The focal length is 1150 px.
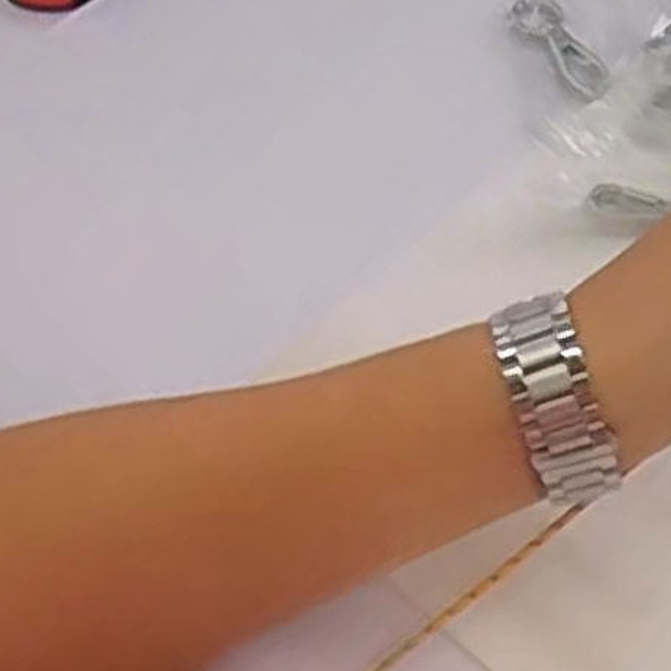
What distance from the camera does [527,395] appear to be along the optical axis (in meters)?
0.292

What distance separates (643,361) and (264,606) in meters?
0.137

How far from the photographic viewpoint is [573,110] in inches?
18.59

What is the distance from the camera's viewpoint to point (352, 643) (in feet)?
1.154

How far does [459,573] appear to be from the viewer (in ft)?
1.161

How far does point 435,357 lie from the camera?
316 millimetres

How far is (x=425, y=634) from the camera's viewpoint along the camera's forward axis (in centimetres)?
35.2

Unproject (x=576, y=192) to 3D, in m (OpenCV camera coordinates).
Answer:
(0.094, -0.054, 0.453)

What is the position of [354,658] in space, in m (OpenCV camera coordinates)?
(0.006, 0.101, 0.351)

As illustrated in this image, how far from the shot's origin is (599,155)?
46.0 centimetres

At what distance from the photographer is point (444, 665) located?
0.351 m

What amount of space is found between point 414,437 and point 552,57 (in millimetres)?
234

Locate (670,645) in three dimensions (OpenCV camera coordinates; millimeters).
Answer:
(107, 98, 352)

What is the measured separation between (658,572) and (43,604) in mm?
193

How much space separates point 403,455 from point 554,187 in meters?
0.173

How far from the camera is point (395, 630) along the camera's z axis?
35.2 cm
